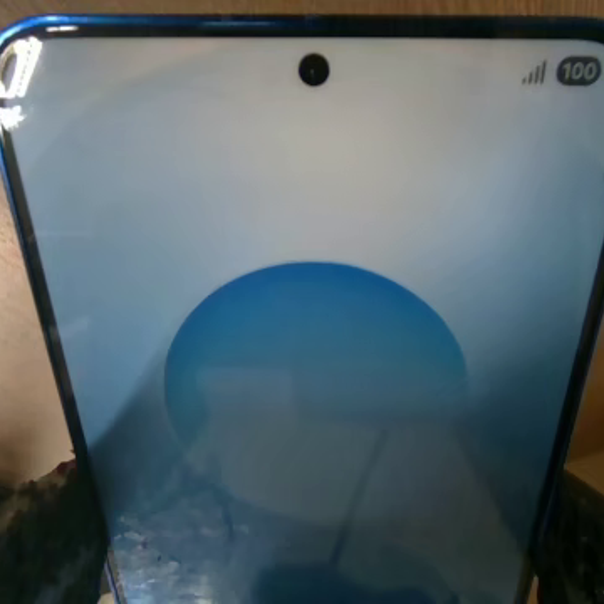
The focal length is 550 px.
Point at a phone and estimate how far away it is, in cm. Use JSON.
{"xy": [319, 192], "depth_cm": 6.8}
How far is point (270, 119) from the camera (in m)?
0.06
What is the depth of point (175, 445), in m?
0.09
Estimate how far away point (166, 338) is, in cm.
7.7
